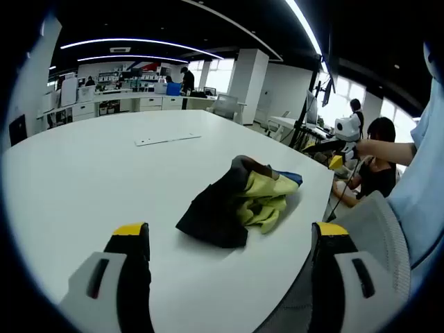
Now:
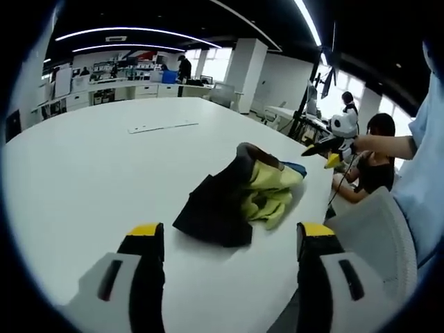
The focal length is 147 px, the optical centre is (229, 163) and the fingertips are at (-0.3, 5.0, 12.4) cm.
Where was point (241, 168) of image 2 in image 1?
[235, 178]
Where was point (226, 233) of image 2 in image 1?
[223, 236]
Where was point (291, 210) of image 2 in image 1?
[286, 216]
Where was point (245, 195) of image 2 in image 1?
[241, 203]
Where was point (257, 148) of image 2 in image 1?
[252, 160]
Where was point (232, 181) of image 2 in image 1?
[228, 190]
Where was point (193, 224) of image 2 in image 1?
[193, 227]
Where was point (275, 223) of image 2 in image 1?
[269, 227]
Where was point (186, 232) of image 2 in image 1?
[188, 233]
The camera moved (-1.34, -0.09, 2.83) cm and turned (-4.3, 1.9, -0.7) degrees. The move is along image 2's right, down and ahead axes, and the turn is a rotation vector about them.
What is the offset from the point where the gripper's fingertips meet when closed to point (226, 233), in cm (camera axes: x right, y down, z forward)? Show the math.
In image 1: (223, 236)
Lens distortion: too large to triangulate
Depth by eye ≈ 19.2 cm
Right of the camera ≈ -0.4 cm
Down from the camera ≈ 10.1 cm
From the fingertips = (right, down, depth) − fingertips = (-0.4, 10.1, 19.2) − (-0.3, 5.0, 12.4) = (-0.1, 5.1, 6.8) cm
If I closed now, would that point be between the fingertips? no
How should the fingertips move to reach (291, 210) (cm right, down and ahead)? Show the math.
In image 1: (286, 216)
Lens distortion: too large to triangulate
Depth by eye ≈ 28.7 cm
Right of the camera ≈ 13.5 cm
Down from the camera ≈ 10.4 cm
From the fingertips = (right, down, depth) − fingertips = (13.5, 10.4, 28.7) − (-0.3, 5.0, 12.4) = (13.8, 5.4, 16.3) cm
If I closed now, would that point be between the fingertips? no
